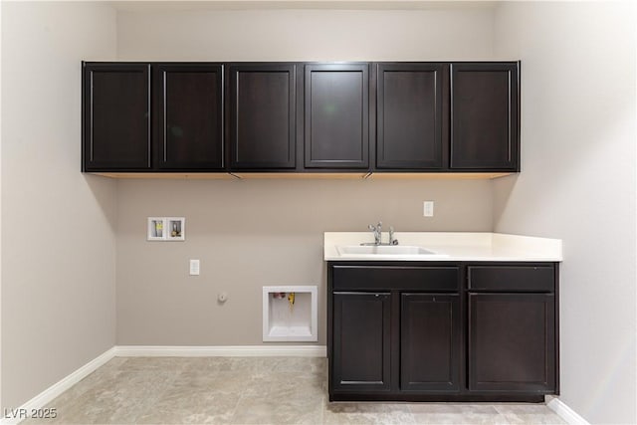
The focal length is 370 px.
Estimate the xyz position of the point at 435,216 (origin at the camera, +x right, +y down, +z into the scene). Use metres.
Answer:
(0.94, 0.03, 2.98)

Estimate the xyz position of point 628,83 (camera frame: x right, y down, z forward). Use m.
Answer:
(1.40, -0.58, 1.67)

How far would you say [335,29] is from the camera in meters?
2.98

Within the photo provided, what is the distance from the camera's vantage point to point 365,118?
8.38 ft

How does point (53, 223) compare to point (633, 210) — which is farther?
point (53, 223)

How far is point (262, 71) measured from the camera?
256 cm

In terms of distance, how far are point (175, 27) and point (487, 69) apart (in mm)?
2414

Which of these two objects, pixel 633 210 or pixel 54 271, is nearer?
pixel 633 210

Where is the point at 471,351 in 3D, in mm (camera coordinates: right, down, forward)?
(894, 816, 2168)

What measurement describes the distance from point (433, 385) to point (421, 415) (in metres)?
0.18

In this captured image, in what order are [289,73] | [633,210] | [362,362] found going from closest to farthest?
[633,210] < [362,362] < [289,73]

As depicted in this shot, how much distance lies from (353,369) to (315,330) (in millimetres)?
839

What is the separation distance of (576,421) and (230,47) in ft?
11.1

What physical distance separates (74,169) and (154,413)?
1.65m

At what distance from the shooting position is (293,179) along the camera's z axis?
9.82ft

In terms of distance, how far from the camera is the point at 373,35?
117 inches

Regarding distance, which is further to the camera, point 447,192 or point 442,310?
point 447,192

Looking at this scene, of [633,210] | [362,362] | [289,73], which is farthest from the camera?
[289,73]

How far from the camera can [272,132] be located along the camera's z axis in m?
2.57

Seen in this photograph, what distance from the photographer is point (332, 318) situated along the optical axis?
7.14 feet

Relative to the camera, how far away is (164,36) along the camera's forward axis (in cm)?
300

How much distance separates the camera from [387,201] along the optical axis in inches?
118

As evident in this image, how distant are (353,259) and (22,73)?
2.14 metres
